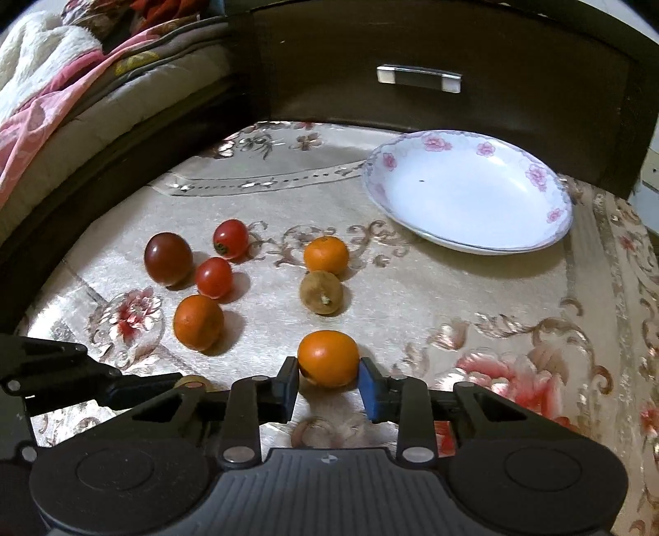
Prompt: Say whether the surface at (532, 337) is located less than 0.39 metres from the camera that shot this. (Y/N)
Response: Y

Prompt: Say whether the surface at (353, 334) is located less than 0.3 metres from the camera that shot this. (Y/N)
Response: Y

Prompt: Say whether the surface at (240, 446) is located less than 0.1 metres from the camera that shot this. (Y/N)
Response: Y

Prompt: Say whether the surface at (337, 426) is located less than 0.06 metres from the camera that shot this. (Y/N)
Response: N

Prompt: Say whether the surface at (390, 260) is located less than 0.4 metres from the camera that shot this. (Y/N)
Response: Y

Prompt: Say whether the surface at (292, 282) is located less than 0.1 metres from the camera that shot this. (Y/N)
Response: N

